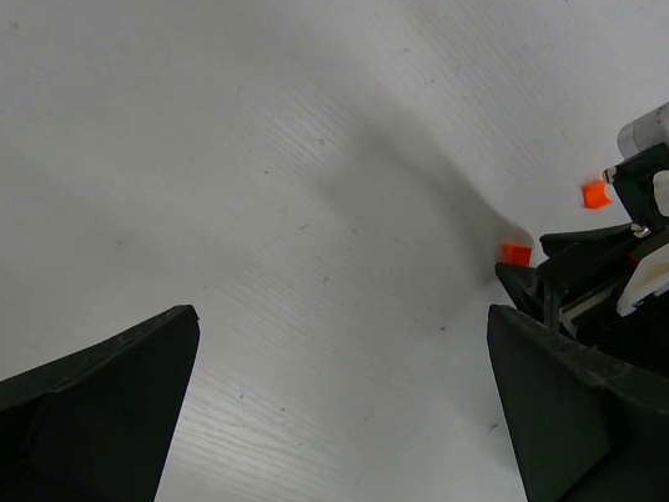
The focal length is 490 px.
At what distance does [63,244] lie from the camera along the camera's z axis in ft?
0.737

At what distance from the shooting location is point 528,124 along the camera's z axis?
29.9cm

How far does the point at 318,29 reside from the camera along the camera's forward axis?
248 mm

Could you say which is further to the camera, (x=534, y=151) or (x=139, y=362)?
(x=534, y=151)

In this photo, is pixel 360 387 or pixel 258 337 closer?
pixel 258 337

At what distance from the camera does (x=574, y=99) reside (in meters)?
0.308

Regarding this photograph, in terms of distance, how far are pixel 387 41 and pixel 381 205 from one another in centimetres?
8.7

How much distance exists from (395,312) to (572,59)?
0.196 m

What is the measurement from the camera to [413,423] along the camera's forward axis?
304mm

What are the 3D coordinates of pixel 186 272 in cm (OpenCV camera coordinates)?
(-7.3, 1.1, 24.4)

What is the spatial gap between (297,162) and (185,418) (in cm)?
14.5

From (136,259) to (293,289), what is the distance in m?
0.079

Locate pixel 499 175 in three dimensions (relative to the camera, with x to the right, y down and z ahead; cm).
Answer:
(10.2, -4.6, 29.7)

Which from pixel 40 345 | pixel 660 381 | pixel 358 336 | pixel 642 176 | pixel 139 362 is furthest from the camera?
pixel 358 336

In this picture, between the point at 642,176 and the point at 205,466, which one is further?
the point at 205,466

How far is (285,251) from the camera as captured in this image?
0.260m

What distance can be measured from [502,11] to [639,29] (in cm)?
11.3

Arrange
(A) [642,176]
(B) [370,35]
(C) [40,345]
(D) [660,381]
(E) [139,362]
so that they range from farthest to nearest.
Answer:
(B) [370,35] → (C) [40,345] → (A) [642,176] → (E) [139,362] → (D) [660,381]

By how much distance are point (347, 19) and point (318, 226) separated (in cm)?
10.7

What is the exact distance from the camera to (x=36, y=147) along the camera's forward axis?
8.50 inches

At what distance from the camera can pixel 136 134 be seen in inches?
8.97

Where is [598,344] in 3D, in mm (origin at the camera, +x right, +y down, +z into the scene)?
(104, 37, 186)

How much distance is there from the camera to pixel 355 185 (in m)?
0.267
